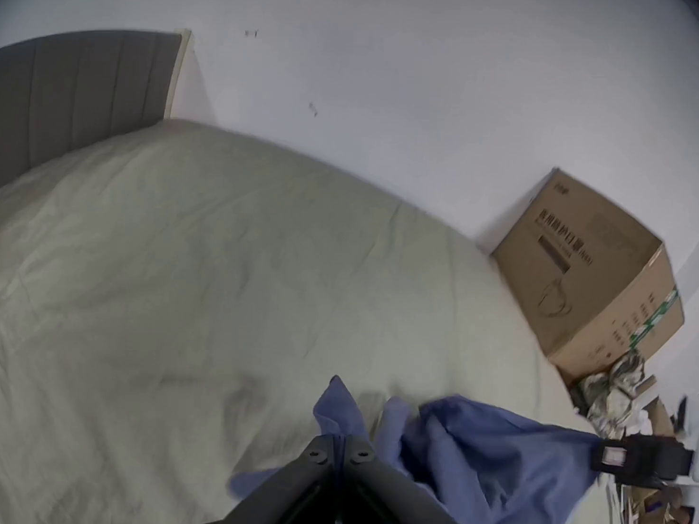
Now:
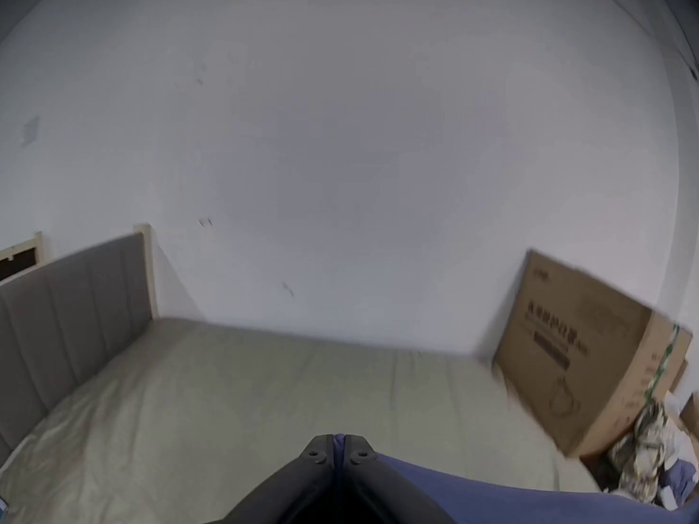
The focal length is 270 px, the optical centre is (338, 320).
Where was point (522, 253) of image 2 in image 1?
[547, 170]
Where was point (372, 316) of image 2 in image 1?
[387, 161]
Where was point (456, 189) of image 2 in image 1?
[505, 80]
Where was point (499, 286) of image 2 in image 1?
[518, 184]
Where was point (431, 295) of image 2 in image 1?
[451, 162]
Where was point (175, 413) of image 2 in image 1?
[164, 169]
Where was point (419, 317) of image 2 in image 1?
[432, 179]
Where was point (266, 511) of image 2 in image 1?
on the gripper
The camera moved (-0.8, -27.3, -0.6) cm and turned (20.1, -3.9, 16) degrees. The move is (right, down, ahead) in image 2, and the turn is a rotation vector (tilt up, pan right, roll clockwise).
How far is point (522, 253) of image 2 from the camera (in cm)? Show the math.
In image 1: (547, 170)
Lens distortion: too large to triangulate
Estimated depth: about 88.6 cm
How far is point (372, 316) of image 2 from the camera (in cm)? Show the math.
In image 1: (387, 161)
Lens distortion: too large to triangulate
Estimated depth: about 101.1 cm
